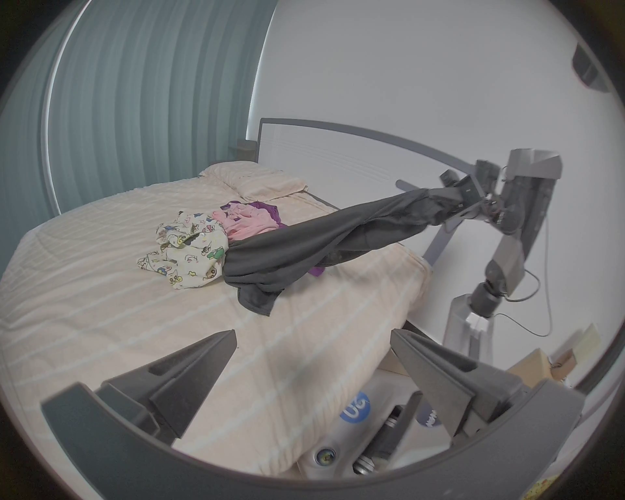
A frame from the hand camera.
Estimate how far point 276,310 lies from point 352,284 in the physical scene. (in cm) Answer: 23 cm or so.
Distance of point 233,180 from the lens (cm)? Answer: 85 cm, roughly.
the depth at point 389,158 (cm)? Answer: 64 cm.
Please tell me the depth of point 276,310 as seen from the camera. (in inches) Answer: Maybe 15 in.
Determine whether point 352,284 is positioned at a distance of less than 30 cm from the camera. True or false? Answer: False.
